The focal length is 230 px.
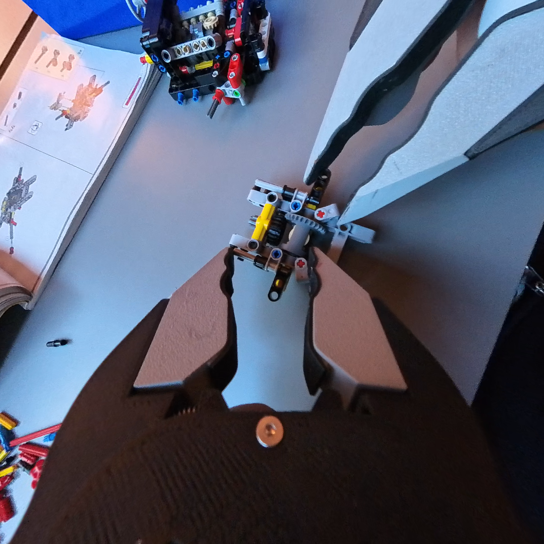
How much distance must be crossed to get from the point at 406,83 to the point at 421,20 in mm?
36

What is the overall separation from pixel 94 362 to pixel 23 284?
0.369ft

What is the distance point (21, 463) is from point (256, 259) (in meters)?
0.253

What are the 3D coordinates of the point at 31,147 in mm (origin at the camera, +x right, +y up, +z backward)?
(-261, 136, -248)

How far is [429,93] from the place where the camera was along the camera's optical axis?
0.161 metres

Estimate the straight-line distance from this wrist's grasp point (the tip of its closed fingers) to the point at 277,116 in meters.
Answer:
0.118

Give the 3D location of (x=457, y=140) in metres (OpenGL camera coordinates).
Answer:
(0.073, 0.052, -0.090)

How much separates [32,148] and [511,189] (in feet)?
1.405

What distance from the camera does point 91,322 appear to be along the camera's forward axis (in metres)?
0.196

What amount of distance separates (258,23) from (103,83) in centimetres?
17.5

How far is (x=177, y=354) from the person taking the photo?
71mm

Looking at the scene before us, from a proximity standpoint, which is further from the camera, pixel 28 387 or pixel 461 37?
pixel 28 387

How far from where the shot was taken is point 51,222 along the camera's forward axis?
0.221 m

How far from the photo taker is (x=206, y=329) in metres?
0.079

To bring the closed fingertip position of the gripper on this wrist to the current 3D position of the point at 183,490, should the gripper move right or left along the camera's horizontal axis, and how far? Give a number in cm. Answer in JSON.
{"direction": "left", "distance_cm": 1.6}

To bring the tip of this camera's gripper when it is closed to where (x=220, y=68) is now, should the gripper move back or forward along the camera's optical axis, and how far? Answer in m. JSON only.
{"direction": "forward", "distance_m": 0.027}

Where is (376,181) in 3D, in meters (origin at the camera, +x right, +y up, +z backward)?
(0.052, 0.045, -0.112)

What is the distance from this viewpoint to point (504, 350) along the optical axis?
0.471 feet

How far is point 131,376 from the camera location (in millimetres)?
64

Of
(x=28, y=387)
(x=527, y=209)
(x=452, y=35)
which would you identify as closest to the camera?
(x=527, y=209)

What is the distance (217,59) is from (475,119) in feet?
0.611

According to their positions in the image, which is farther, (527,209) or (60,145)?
(60,145)

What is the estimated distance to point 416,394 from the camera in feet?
0.199

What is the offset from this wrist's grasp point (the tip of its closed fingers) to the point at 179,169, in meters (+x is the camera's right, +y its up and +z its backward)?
(-0.082, 0.076, -0.050)

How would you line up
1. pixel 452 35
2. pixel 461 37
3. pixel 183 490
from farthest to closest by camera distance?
pixel 452 35 > pixel 461 37 > pixel 183 490

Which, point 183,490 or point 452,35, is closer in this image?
point 183,490

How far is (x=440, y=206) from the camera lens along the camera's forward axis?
5.78 inches
